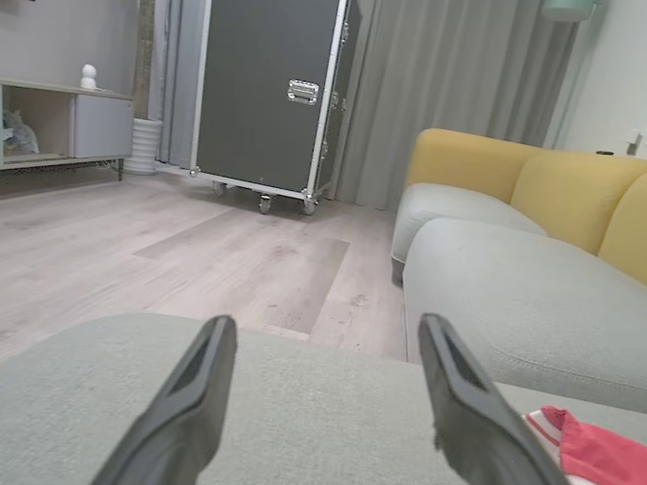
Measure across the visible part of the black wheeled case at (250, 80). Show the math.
True size ≈ 73.7 cm
Endpoints: (201, 72), (337, 94)
Size in the image = √((337 − 201)² + (94 − 72)²) = 138 px
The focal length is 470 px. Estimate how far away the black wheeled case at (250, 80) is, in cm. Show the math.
Depth = focal length × true size ÷ size in the image = 470 × 73.7 ÷ 138 = 251.0 cm
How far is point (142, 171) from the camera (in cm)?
314.0
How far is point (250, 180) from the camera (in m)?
2.66
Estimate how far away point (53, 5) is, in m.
2.38
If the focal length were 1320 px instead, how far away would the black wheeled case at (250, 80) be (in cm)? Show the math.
Depth = focal length × true size ÷ size in the image = 1320 × 73.7 ÷ 138 = 705.0 cm
